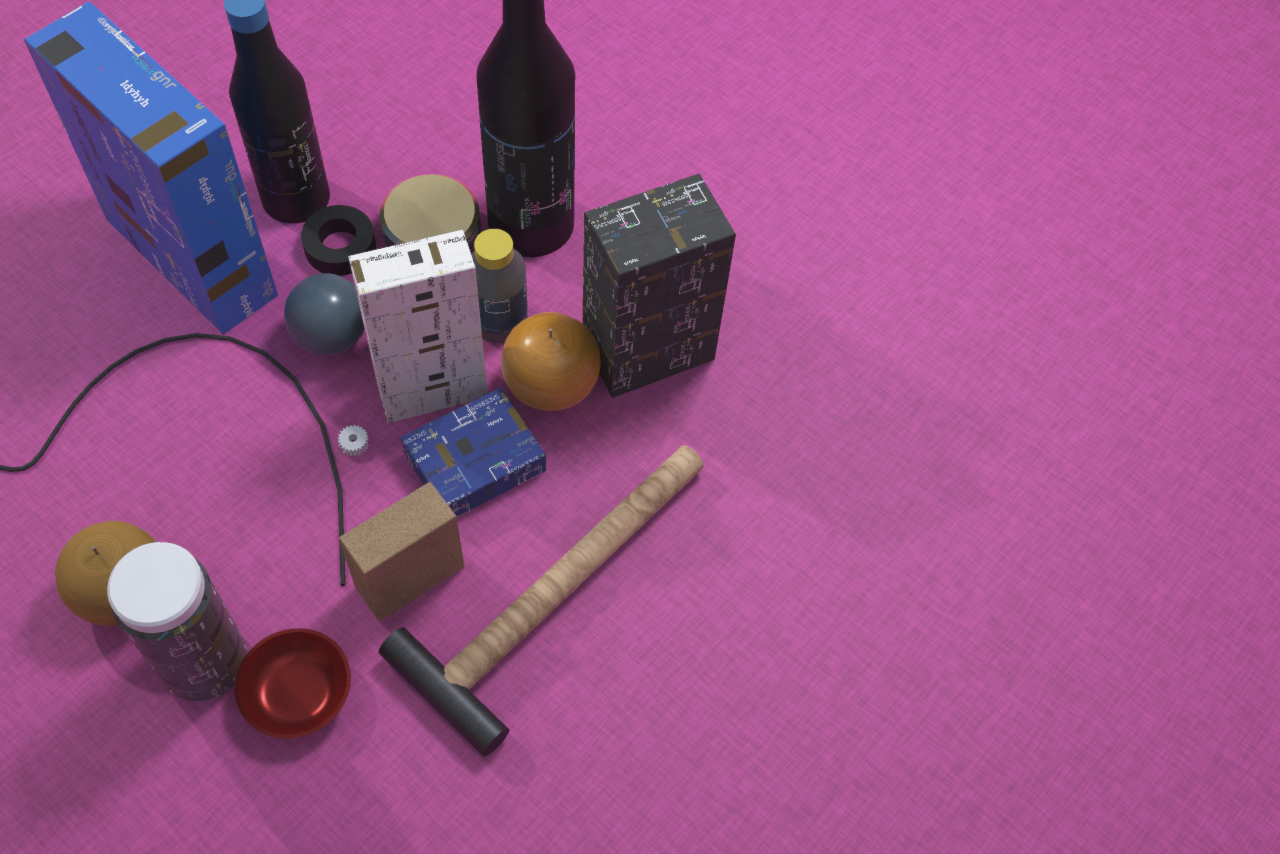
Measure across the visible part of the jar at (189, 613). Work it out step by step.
Actual size ≈ 6.2 cm
Edges: (138, 650), (218, 593)
Apparent size = √((218 - 138)² + (650 - 593)²) = 98 px
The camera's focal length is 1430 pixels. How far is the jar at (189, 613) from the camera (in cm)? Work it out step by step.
Distance = focal length · actual size / apparent size = 1430 · 6.2 / 98 = 90.5 cm
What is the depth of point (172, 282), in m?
1.21
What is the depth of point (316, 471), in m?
1.14
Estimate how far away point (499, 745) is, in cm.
103.7
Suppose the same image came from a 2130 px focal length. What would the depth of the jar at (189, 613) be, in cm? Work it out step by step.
Distance = focal length · actual size / apparent size = 2130 · 6.2 / 98 = 134.8 cm
